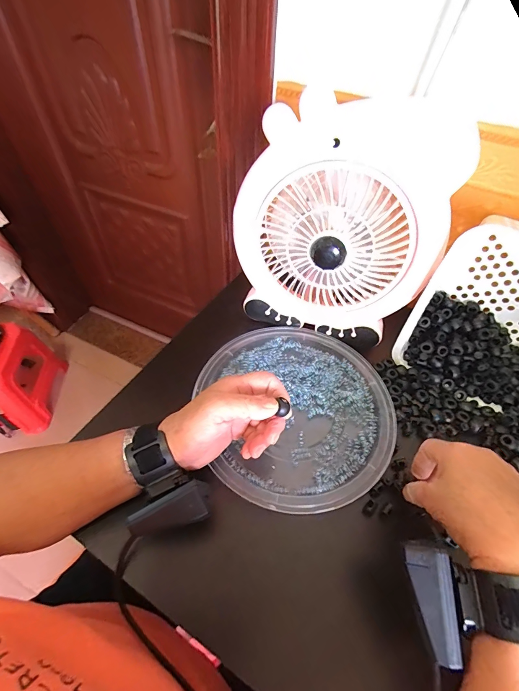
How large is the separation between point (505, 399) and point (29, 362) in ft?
5.039

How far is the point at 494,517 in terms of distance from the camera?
0.752ft

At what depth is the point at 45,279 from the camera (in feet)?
4.556

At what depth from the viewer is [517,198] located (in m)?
0.381

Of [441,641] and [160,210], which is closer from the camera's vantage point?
[441,641]

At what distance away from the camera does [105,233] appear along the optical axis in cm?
113.7

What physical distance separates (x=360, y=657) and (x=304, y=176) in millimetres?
456

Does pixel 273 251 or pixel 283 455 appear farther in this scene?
pixel 273 251

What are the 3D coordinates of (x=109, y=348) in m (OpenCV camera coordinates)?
(-0.660, 0.014, 1.434)

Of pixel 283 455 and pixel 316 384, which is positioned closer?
pixel 283 455

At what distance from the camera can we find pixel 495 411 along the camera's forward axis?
0.411 metres

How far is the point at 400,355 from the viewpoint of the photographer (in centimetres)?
44.4

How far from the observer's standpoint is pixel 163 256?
3.633 ft

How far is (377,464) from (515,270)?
30.6cm

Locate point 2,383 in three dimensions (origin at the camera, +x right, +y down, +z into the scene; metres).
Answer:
(-0.800, 0.120, 1.015)

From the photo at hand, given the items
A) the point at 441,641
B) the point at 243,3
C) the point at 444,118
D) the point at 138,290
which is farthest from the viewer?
the point at 138,290

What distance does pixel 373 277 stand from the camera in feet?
1.308

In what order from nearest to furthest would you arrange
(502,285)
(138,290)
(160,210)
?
(502,285), (160,210), (138,290)

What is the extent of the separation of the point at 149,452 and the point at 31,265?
4.541 ft

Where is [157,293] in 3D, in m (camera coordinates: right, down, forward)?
(-0.406, -0.208, 1.295)

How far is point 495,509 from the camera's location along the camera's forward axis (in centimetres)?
23.2

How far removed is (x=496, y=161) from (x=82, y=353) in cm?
148.1
